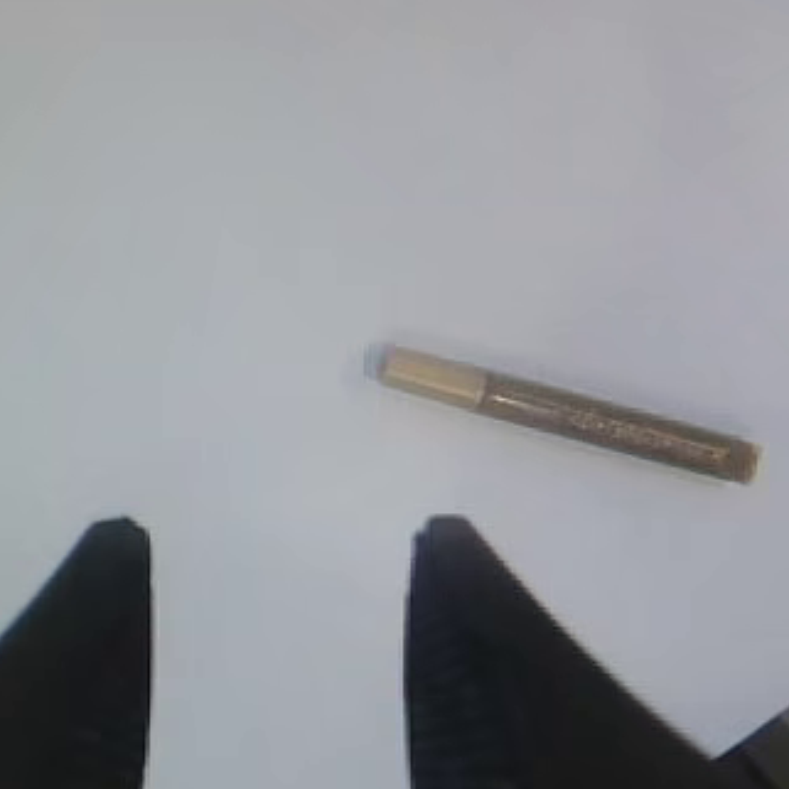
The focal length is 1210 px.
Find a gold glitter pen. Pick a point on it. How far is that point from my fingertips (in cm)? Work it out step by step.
Where the fingertips would meet: at (282, 602), depth: about 12.0 cm
Gold glitter pen: at (561, 411), depth: about 38.7 cm
Forward = object depth - fingertip depth = 38.7 - 12.0 = 26.7 cm
Right of the fingertips: about 9.4 cm
Down from the fingertips: about 0.9 cm
Total distance = sqrt(forward^2 + right^2 + down^2) = sqrt(26.7^2 + 9.4^2 + 0.9^2) = 28.3 cm
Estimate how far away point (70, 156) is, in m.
0.375
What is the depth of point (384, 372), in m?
0.381
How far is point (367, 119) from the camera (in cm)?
38.9
